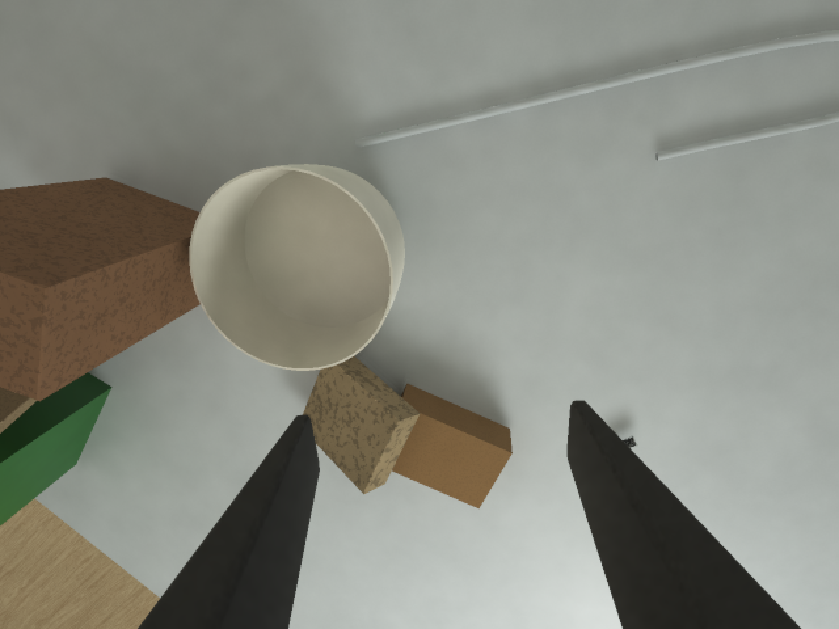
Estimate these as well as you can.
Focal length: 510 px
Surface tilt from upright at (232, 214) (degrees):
3°
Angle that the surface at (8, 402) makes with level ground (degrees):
62°
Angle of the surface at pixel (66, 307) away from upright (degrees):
0°
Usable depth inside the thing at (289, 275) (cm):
6.0 centimetres
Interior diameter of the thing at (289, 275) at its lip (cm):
11.1 centimetres
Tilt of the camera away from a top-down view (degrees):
21°
